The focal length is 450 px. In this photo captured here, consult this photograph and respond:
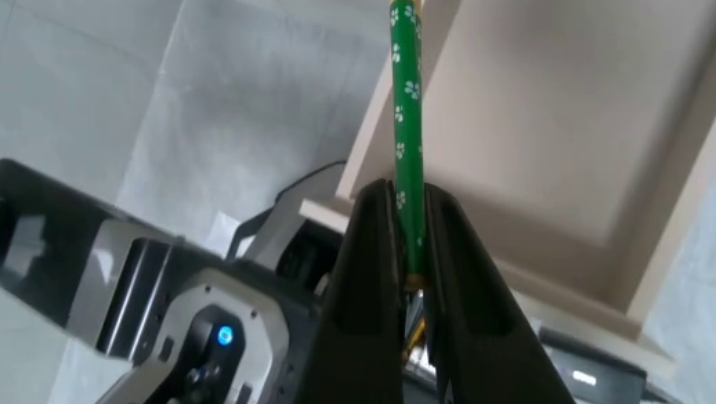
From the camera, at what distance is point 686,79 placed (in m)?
0.526

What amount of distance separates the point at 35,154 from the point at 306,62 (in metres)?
0.676

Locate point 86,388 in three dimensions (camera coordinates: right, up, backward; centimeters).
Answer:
(-81.6, -56.1, -137.6)

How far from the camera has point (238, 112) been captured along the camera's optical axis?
1178 mm

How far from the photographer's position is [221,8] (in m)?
1.190

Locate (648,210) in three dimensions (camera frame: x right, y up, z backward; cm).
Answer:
(34.6, -1.1, -52.5)

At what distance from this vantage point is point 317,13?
36.43 inches

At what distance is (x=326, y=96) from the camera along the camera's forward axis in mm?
1078

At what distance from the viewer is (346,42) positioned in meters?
1.061

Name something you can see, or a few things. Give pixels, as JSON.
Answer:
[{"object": "chopsticks", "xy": [407, 86]}]

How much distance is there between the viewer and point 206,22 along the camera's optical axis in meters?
1.209

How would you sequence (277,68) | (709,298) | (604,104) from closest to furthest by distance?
(604,104)
(709,298)
(277,68)

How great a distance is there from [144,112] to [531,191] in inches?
43.66

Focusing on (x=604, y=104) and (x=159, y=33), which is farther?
(x=159, y=33)

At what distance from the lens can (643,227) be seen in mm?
515

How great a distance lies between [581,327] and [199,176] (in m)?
1.059

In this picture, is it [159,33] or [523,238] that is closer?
[523,238]

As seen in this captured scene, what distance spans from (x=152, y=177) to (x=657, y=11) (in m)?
1.233
